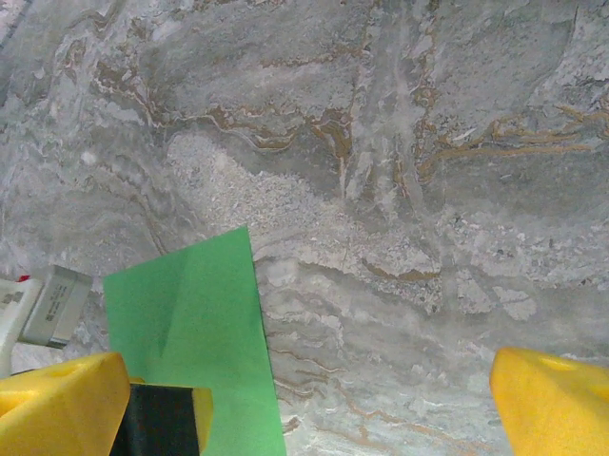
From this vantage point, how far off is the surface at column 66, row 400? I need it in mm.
roughly 72 mm
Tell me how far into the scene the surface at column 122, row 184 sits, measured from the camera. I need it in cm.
roughly 33.7 cm
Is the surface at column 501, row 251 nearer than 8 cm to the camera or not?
no
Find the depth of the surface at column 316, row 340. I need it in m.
roughly 0.210 m
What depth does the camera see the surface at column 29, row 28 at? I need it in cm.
roughly 48.2 cm
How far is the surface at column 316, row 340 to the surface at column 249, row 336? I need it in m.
roughly 0.052 m
